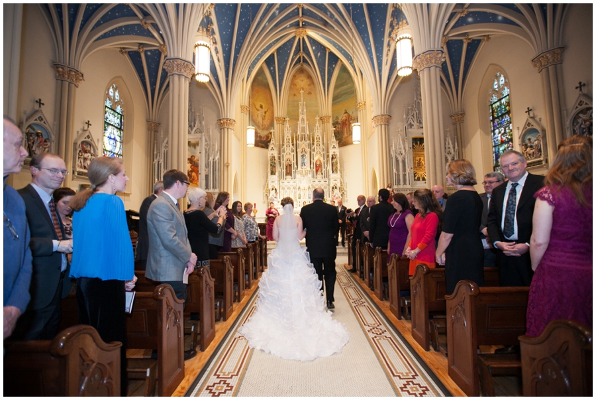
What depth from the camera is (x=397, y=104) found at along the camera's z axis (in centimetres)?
1588

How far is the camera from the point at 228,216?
5535 mm

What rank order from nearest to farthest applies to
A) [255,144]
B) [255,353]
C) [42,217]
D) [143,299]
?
[42,217] < [143,299] < [255,353] < [255,144]

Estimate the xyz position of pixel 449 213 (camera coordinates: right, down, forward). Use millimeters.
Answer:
(1351, 118, 2943)

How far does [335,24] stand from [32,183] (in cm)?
1609

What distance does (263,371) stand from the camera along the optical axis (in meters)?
2.89

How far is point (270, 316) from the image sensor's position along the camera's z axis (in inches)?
150

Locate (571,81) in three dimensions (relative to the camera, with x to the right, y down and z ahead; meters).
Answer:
(7.84, -3.38, 9.47)

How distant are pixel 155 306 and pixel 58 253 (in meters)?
0.75

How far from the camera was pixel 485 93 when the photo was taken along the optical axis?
14.0 m

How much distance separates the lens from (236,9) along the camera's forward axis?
14.0 metres

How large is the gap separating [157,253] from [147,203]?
55.3 inches

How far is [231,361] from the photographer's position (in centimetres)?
312

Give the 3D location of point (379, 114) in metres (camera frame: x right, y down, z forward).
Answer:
(3.84, -4.02, 15.50)

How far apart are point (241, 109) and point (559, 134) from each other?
1453cm

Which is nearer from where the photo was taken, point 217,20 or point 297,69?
point 217,20

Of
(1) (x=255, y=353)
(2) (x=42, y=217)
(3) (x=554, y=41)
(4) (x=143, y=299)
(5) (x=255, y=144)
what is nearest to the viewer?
(2) (x=42, y=217)

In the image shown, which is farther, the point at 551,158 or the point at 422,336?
the point at 551,158

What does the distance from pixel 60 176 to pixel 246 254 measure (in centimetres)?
410

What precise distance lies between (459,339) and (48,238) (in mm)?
2998

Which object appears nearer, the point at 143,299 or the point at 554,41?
the point at 143,299

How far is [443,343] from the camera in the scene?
352 cm

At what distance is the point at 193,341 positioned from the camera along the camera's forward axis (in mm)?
3320
